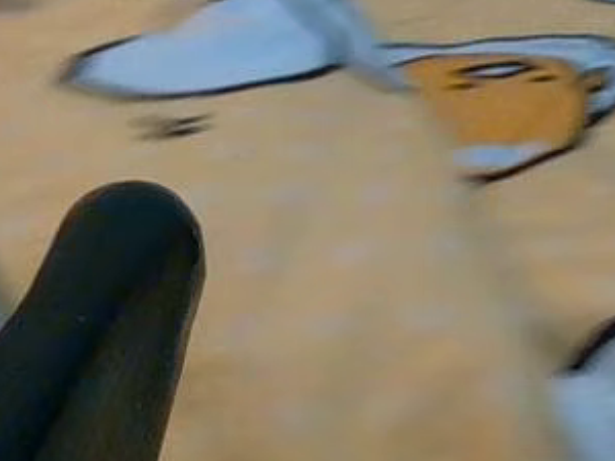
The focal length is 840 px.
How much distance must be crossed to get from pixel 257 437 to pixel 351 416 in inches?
1.04

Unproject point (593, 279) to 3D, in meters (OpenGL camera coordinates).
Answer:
(0.099, -0.017, -0.286)

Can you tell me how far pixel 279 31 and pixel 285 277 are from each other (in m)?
0.157

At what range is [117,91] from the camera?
0.336m

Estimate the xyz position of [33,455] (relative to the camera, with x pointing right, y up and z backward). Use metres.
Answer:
(-0.020, -0.016, -0.063)

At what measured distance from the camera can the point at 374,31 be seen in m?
0.474

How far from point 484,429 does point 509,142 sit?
174 mm

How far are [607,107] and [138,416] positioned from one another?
36.1 centimetres

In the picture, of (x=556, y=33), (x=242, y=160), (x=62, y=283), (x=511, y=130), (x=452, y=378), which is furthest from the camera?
(x=556, y=33)

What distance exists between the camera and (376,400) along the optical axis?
23.5 cm

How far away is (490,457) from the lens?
22.5cm

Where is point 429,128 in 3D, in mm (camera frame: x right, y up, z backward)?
(49, 41, -338)

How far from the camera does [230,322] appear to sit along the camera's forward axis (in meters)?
0.252

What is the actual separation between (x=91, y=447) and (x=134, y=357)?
0.011m

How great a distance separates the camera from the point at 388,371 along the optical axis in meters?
0.239

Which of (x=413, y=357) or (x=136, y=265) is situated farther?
(x=413, y=357)

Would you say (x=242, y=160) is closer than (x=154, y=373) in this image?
No

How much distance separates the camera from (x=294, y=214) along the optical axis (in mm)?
275

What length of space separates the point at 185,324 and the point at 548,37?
1.339ft

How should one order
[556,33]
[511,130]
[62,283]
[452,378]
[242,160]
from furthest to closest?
[556,33]
[511,130]
[242,160]
[452,378]
[62,283]

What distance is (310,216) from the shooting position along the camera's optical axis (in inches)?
10.81

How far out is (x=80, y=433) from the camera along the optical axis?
70 mm

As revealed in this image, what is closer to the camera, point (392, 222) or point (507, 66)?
point (392, 222)
